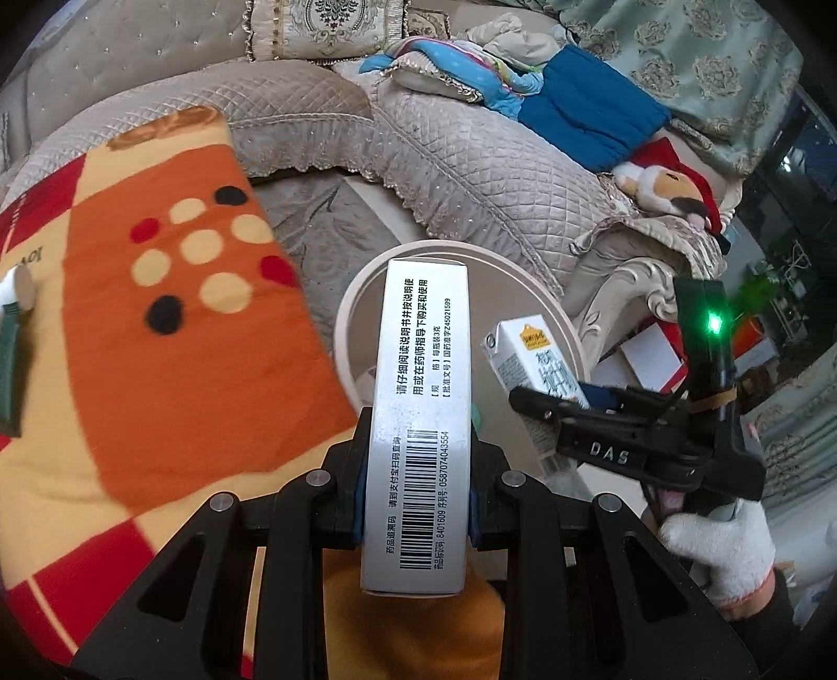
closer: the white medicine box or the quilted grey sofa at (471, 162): white medicine box
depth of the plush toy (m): 0.59
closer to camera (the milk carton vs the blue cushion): milk carton
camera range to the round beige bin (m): 0.35
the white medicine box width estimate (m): 0.03
